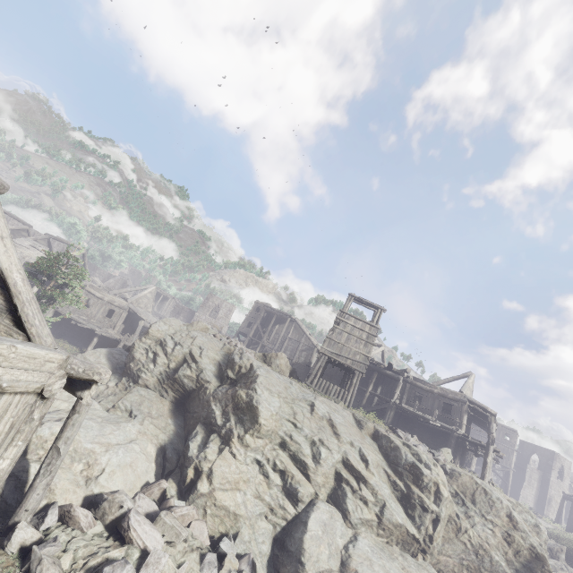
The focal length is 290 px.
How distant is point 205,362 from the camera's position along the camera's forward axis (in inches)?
606

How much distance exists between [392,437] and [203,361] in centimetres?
1074

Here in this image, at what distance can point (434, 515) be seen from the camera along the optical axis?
12.8 metres

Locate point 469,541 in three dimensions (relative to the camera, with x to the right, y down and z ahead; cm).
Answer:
(834, 1160, 1305)

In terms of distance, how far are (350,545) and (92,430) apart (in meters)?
10.3

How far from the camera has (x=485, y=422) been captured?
27172 millimetres

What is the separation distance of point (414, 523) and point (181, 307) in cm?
5216

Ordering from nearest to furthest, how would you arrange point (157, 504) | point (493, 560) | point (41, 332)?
point (41, 332), point (157, 504), point (493, 560)

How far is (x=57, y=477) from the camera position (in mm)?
8664

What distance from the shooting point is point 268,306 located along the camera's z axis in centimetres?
4466

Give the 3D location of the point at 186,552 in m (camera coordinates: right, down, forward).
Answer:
(-2.83, 7.55, 8.12)

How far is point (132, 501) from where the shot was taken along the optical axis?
8789mm

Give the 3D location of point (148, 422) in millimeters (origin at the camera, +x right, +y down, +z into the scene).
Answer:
(-6344, 6221, 13141)

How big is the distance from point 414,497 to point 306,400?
6.24 metres

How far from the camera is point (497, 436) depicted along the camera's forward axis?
46906mm

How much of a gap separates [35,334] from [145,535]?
619 centimetres

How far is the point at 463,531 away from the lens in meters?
13.2

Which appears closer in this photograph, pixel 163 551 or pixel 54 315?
pixel 163 551

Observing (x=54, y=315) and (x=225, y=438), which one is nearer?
(x=225, y=438)

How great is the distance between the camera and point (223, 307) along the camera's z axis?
56.4 meters

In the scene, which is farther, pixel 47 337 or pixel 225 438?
pixel 225 438

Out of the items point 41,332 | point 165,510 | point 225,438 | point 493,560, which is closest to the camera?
point 41,332

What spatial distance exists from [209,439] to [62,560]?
545 centimetres
